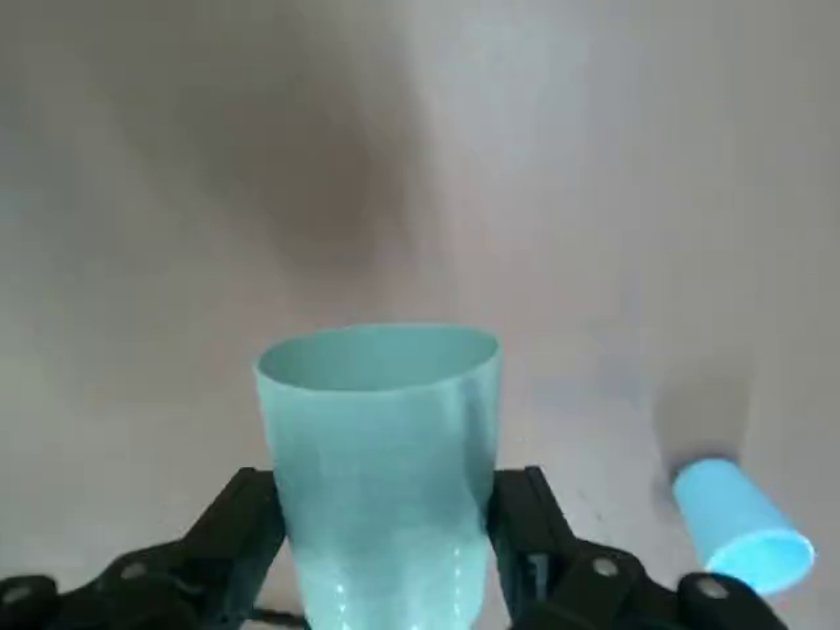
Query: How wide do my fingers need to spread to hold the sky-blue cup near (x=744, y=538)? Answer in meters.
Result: 0.07 m or so.
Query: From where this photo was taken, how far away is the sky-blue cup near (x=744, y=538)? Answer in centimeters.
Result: Looks like 36 cm.
